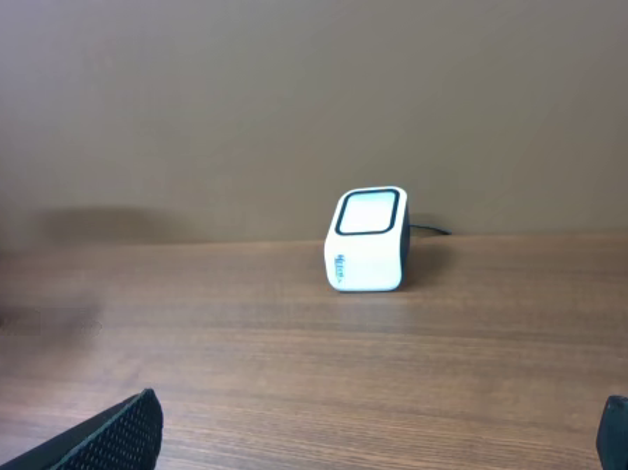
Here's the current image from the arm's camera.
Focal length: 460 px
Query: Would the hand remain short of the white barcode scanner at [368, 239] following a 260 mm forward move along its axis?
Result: yep
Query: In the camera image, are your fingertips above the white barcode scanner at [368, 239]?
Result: nope
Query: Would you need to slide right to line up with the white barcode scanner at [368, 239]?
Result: nope
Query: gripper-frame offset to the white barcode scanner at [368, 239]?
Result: left by 16 mm, down by 131 mm, forward by 400 mm
